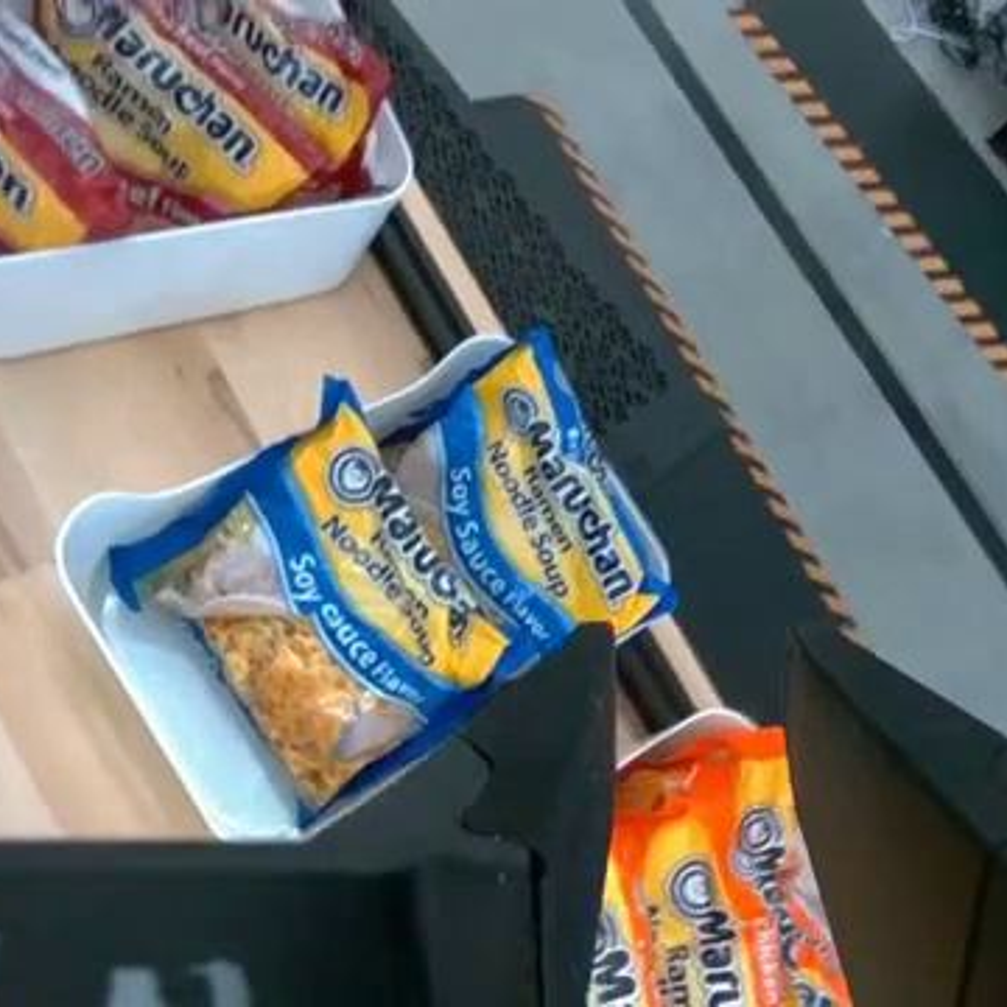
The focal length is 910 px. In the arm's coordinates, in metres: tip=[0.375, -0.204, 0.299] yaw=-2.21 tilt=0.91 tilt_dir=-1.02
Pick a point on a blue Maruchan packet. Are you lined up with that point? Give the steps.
Blue Maruchan packet: at (356, 641)
Where the gripper would land if it went straight down: (312, 864)
Offset right in the image ≈ -0.004 m
Offset up in the image ≈ 0.073 m
Image right, in the arm's axes = (cos(yaw), sin(yaw)) = (cos(-2.21), sin(-2.21)) = (-0.597, -0.803)
Image up, in the arm's axes = (-sin(yaw), cos(yaw)) = (0.803, -0.597)
Move = offset right × image right + offset up × image up = -0.004 × (-0.597, -0.803) + 0.073 × (0.803, -0.597) = (0.061, -0.040) m
New position = tip + move = (0.375, -0.204) + (0.061, -0.040) = (0.436, -0.244) m
Distance to move = √(0.061² + (-0.040)²) = 0.073 m
Lined up (within 0.02 m)? 0.073 ≥ 0.02, so no
